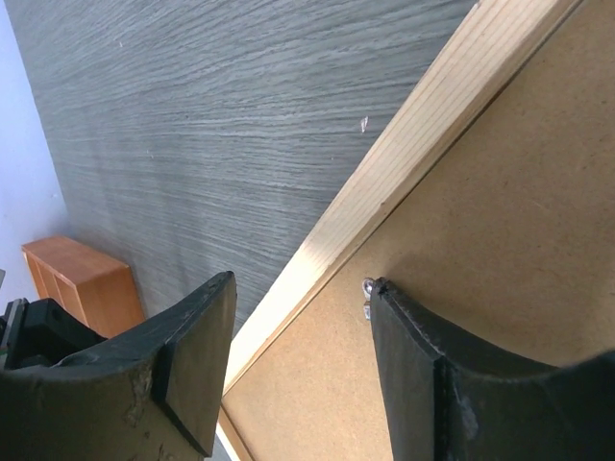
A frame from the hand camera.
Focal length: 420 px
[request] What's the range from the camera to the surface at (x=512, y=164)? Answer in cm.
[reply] approximately 10.7cm
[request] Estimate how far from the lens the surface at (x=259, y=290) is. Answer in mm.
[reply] approximately 230mm
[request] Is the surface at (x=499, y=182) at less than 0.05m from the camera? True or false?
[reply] false
